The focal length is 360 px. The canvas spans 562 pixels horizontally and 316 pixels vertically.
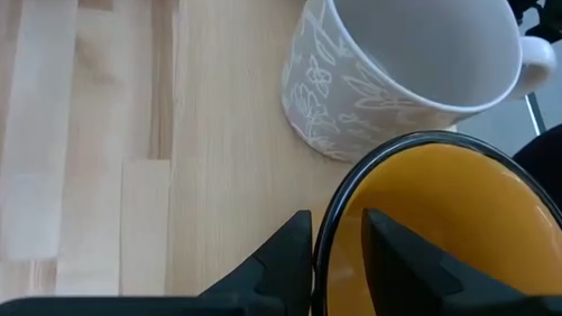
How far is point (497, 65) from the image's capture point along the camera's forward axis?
0.523 ft

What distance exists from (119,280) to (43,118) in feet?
0.509

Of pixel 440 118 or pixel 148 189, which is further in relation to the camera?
pixel 148 189

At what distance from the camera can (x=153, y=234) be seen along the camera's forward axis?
0.315 metres

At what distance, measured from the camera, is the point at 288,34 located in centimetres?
24.0

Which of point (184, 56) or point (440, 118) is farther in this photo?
point (184, 56)

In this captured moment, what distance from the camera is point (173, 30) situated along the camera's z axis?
38.9 centimetres

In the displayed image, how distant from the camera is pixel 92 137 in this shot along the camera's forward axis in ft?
1.081

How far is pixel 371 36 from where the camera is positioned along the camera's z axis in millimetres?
206

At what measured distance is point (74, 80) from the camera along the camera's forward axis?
1.124 ft

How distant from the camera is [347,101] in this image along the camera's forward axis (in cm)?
15.3

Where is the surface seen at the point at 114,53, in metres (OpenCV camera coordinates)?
(-0.161, -0.102, 0.362)

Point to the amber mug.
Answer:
(467, 225)

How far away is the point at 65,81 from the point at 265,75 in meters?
0.220

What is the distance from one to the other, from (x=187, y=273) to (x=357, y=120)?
0.350ft

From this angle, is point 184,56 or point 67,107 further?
point 67,107

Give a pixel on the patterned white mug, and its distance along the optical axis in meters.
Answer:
[388,58], 0.211 meters

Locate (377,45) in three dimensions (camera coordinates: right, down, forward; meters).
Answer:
(0.056, -0.066, 0.209)

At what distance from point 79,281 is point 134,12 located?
0.264m
